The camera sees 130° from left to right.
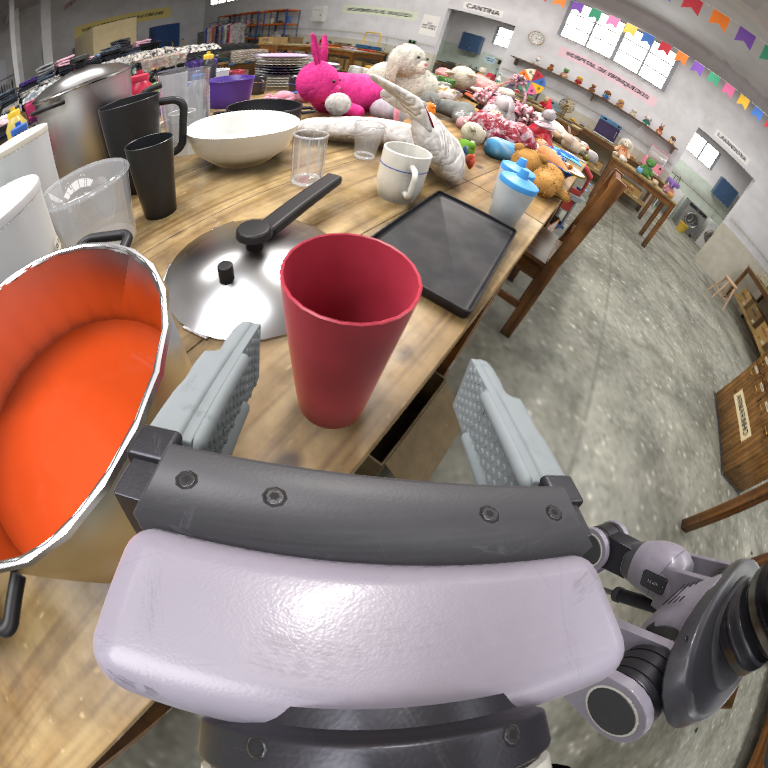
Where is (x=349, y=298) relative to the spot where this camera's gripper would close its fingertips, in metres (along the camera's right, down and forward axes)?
(-0.017, -0.058, 0.101)

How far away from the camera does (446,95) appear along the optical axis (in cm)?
126.1

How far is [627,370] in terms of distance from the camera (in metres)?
1.695

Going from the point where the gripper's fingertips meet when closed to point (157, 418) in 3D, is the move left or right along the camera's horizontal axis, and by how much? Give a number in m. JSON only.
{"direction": "left", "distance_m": 0.052}

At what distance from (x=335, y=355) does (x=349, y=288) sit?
3.09 inches

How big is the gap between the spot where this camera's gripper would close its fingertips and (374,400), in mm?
168

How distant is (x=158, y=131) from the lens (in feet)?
1.269

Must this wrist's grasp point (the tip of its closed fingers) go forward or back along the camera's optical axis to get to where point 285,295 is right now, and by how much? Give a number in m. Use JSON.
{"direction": "forward", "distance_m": 0.020}

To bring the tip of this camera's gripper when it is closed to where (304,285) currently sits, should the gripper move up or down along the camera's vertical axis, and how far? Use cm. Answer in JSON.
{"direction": "up", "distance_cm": 6.0}

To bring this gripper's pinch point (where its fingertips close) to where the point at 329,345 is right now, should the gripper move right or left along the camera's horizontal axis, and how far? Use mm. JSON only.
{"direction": "left", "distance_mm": 21}

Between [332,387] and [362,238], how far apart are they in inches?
4.02

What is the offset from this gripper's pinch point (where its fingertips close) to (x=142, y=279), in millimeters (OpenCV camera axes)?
(-165, -67, 40)

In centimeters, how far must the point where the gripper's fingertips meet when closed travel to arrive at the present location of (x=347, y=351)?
3.7

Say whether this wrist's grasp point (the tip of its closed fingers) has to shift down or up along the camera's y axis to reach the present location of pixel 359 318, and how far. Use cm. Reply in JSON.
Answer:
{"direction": "up", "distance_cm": 4.5}

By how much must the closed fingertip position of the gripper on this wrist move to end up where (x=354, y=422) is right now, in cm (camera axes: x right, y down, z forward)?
(-1.7, 4.2, 14.9)

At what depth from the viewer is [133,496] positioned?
57 millimetres

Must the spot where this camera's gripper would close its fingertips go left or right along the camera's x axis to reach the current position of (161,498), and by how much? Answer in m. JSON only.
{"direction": "left", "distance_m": 0.031}

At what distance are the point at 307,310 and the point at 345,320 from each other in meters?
0.108

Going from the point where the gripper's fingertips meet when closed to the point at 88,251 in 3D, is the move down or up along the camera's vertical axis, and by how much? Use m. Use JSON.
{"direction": "up", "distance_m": 0.094}

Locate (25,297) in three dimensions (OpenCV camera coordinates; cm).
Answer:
(-30.3, -7.3, 16.3)
